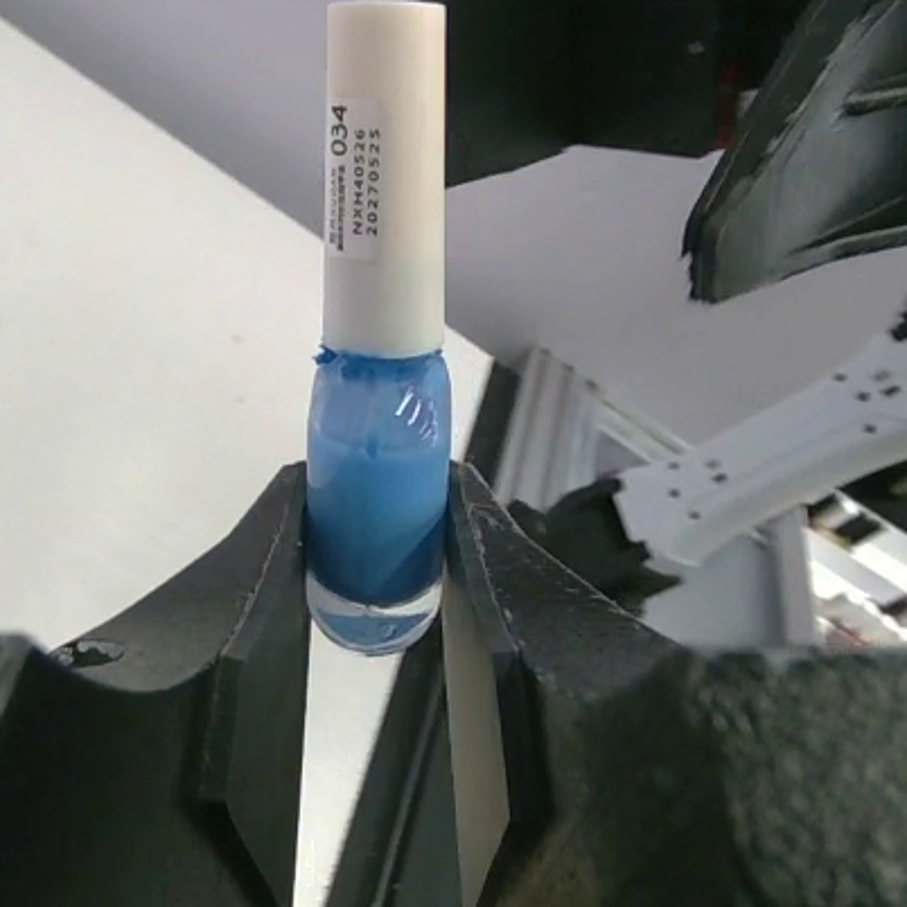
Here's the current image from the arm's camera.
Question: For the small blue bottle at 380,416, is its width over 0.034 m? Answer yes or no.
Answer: No.

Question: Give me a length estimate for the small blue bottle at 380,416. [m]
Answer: 0.087 m.

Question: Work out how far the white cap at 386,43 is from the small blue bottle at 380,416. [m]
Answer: 0.045 m.

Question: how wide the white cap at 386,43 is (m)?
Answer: 0.015 m.

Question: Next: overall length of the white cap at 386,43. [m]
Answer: 0.042 m.

